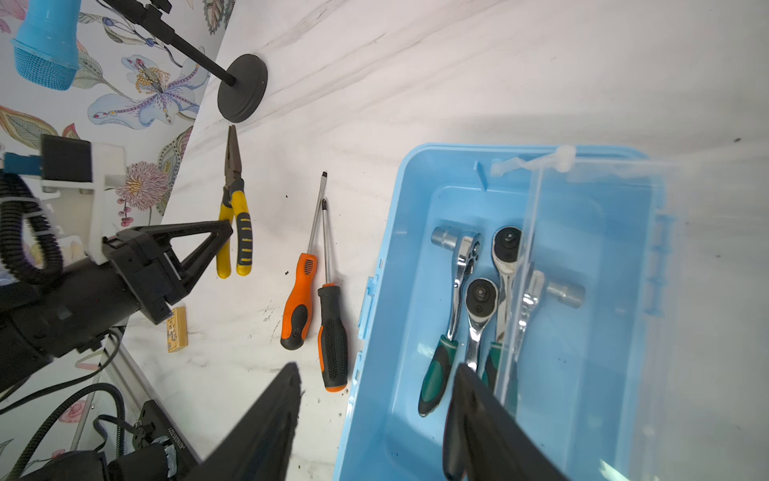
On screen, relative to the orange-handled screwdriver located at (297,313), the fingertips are lower.
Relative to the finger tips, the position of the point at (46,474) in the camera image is lower.
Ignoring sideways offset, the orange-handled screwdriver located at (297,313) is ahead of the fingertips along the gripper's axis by 16.6 centimeters.
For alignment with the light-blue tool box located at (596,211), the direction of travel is right.
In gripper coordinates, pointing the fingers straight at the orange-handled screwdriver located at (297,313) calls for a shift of 8.2 centimeters left and 12.6 centimeters down.
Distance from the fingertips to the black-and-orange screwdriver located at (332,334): 19.1 centimeters.
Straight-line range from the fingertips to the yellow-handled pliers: 25.2 centimeters.
